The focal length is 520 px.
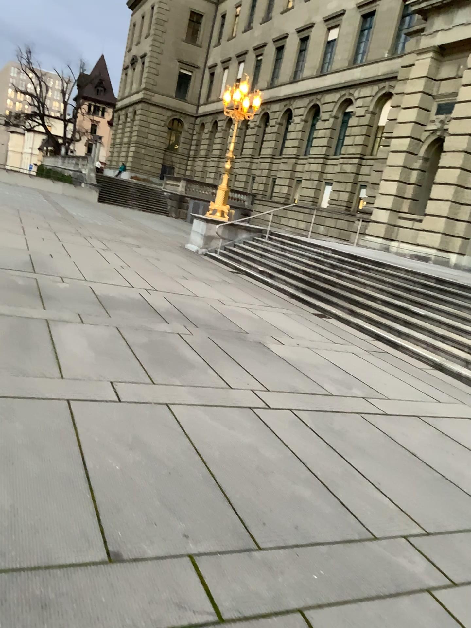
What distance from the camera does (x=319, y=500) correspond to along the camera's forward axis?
315cm

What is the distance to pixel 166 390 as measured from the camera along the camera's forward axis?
173 inches

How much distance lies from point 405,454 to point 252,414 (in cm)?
126

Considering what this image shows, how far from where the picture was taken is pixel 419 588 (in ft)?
8.30

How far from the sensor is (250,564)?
2.43 m

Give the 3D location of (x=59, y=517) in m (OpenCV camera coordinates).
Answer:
(-0.83, 0.99, 2.45)

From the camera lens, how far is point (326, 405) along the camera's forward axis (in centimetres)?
493

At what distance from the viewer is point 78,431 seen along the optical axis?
330cm

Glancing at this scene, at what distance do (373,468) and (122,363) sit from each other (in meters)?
2.33

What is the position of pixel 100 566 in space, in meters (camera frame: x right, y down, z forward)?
(-0.57, 1.10, 2.20)

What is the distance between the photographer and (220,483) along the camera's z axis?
3.08 meters

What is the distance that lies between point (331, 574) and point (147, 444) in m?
1.39

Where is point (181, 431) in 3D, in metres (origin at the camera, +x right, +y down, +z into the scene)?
(-0.37, 0.88, 3.66)

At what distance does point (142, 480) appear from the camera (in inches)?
115

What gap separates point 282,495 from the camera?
3105mm

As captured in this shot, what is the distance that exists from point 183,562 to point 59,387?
1.96 meters

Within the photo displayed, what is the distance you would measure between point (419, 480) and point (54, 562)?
2.64 meters
